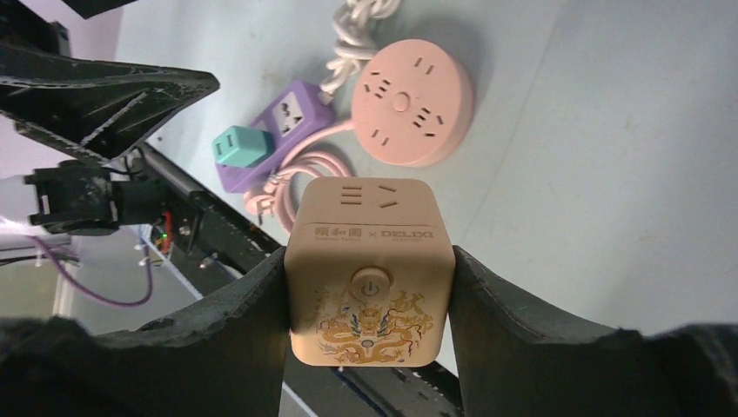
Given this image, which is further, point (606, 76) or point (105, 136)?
point (606, 76)

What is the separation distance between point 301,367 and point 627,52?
15.80 inches

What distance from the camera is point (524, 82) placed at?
0.277 metres

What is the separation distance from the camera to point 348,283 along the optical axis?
0.119 m

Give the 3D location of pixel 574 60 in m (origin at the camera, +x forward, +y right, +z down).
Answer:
(0.258, 0.141, -0.103)

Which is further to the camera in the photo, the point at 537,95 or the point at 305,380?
the point at 305,380

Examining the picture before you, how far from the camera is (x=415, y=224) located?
128 mm

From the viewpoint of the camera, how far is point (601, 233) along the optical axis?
25.3cm

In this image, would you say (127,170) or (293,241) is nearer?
(293,241)

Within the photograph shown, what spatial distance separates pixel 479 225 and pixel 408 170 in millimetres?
78

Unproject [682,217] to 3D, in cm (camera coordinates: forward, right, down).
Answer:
(22.9, 19.2, 0.5)

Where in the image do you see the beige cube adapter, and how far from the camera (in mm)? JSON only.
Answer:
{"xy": [370, 261], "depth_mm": 116}

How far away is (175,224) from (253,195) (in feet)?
0.697

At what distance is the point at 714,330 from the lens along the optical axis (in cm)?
3.4

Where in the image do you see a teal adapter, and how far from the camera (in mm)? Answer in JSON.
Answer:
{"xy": [244, 144], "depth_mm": 349}

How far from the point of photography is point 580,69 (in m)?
0.256

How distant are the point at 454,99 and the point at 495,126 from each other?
40mm

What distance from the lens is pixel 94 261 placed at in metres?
0.710

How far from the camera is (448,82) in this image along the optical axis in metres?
0.279
